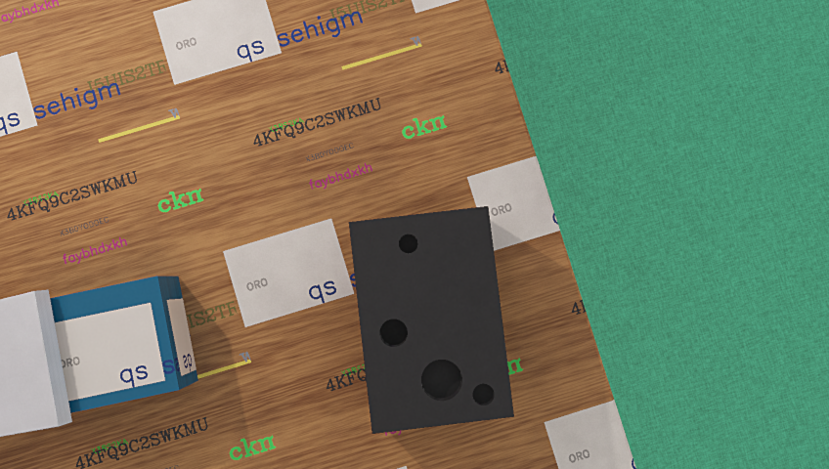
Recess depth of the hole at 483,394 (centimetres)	0.8
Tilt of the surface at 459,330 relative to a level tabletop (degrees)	0
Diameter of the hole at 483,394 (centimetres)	1.4
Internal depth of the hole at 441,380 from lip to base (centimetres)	1.2
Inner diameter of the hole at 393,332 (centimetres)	1.8
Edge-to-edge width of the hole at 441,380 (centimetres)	2.6
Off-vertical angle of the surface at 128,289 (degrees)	90
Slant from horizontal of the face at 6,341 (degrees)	18
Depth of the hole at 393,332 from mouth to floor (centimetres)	1.5
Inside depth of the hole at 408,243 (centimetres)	1.0
